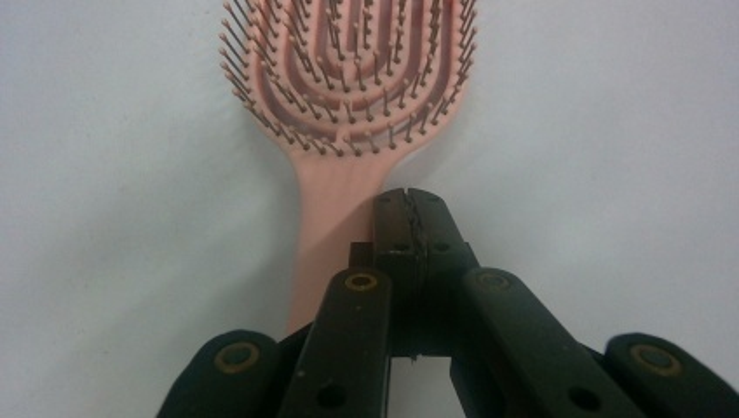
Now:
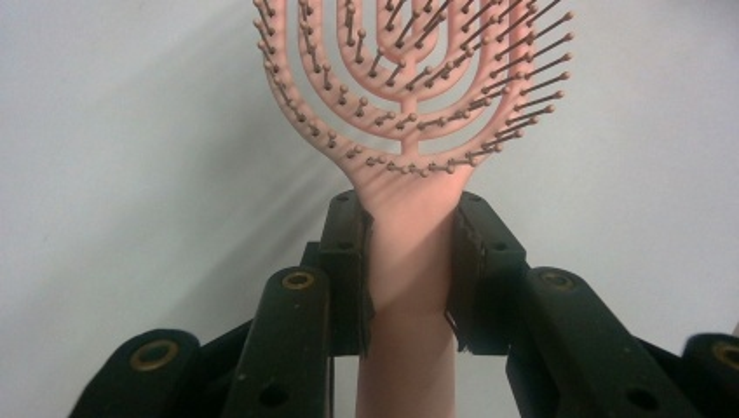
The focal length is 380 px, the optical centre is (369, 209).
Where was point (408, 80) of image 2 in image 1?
moved
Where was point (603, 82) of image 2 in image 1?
out of view
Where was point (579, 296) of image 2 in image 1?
on the gripper
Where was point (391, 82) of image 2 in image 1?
moved
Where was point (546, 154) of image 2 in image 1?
out of view
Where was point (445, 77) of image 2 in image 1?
moved
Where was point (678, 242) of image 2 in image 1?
out of view
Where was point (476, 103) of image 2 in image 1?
moved
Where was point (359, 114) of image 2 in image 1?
moved
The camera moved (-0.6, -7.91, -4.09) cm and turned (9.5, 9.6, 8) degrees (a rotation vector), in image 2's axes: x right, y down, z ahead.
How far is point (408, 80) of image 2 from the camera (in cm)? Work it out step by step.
In image 1: it moved, so can't triangulate
Depth ≈ 8.1 cm
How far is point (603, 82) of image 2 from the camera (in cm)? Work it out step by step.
In image 1: out of view, so can't triangulate
Depth ≈ 21.9 cm
